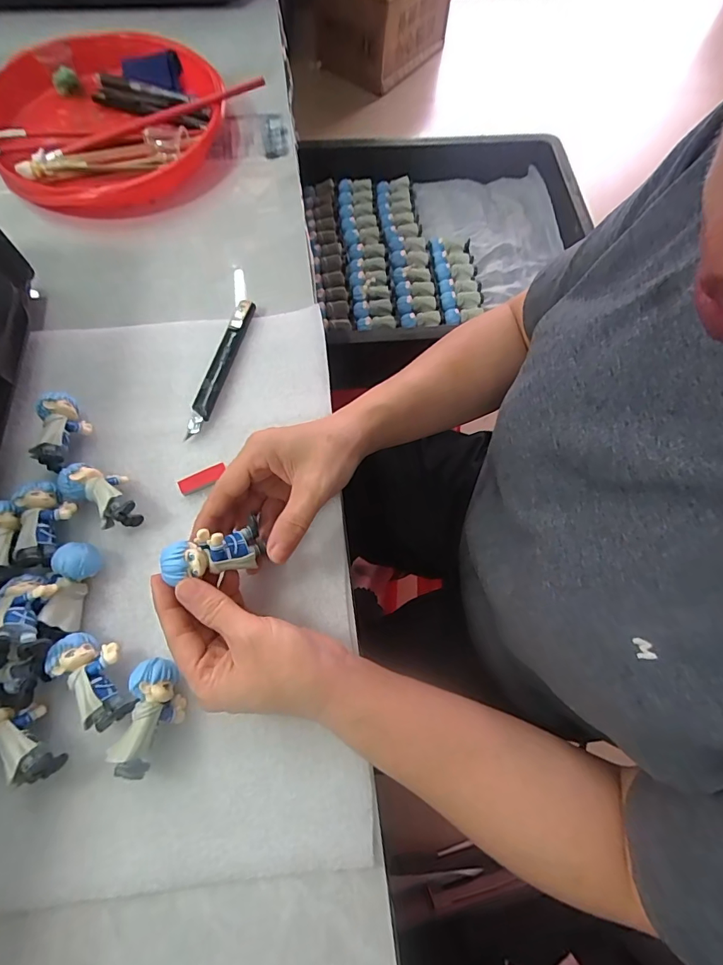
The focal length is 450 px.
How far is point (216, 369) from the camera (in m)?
0.371
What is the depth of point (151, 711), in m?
0.256
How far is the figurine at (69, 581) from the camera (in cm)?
30.1
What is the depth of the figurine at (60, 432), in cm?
34.1
